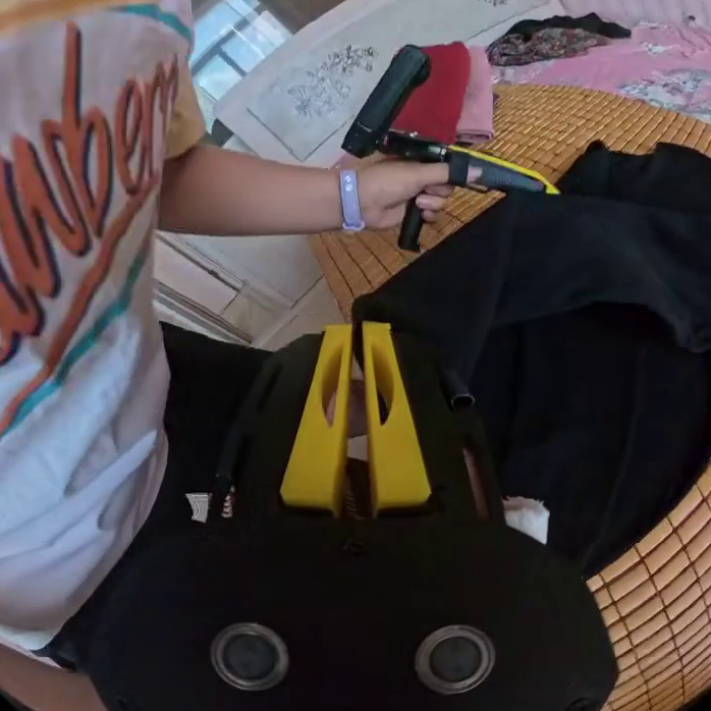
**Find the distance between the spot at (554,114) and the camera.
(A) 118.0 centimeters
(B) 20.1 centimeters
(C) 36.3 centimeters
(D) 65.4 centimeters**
C

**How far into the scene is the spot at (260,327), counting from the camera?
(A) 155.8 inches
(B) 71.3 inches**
B

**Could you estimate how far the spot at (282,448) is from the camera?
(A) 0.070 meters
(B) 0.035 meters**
A

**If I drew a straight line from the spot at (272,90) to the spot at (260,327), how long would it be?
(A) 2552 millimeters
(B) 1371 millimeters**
B

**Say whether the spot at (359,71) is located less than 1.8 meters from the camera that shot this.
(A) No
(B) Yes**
B

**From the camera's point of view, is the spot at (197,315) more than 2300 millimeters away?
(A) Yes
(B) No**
B

